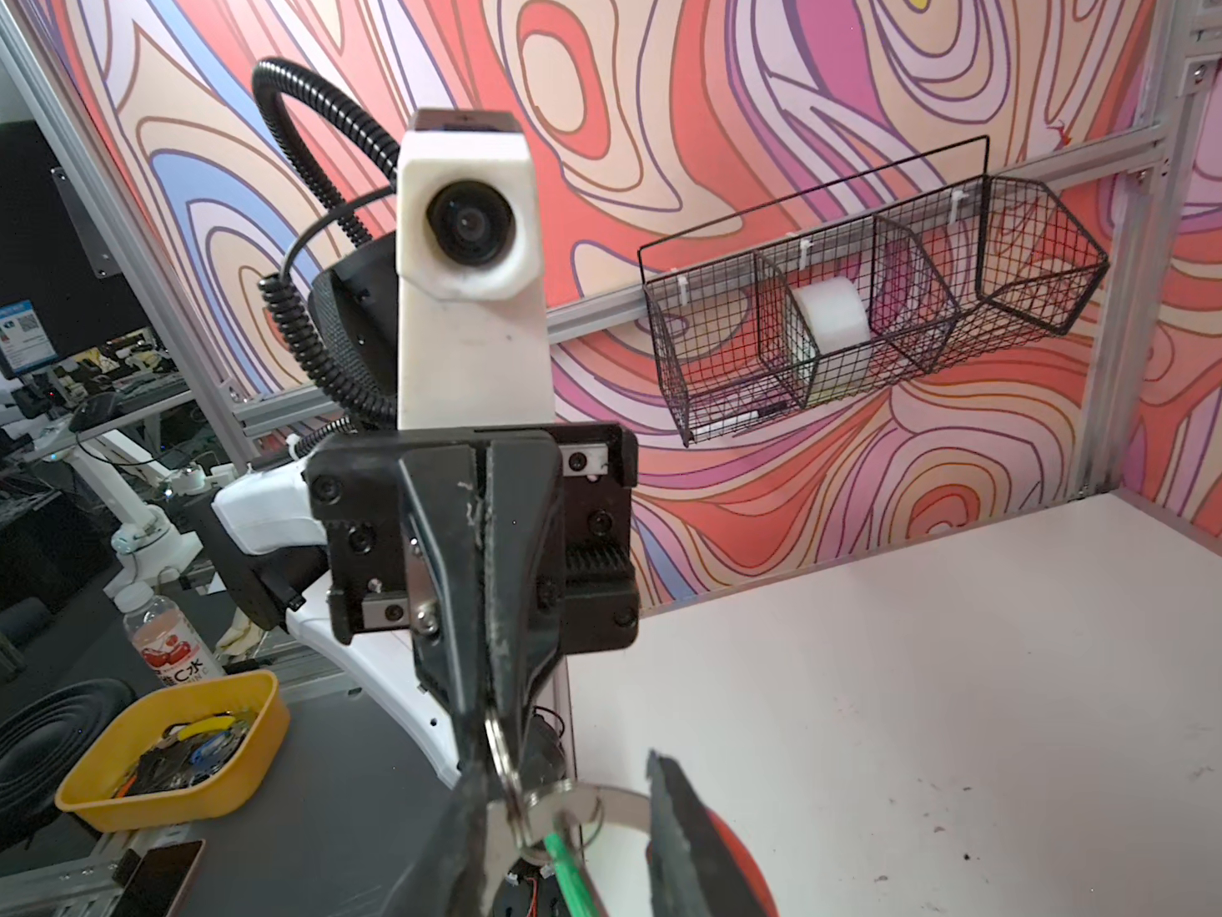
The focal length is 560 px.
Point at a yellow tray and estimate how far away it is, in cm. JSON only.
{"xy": [244, 692], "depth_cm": 74.2}
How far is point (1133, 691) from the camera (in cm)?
50.6
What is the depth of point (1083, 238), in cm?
46.2
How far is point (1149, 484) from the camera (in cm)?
69.4
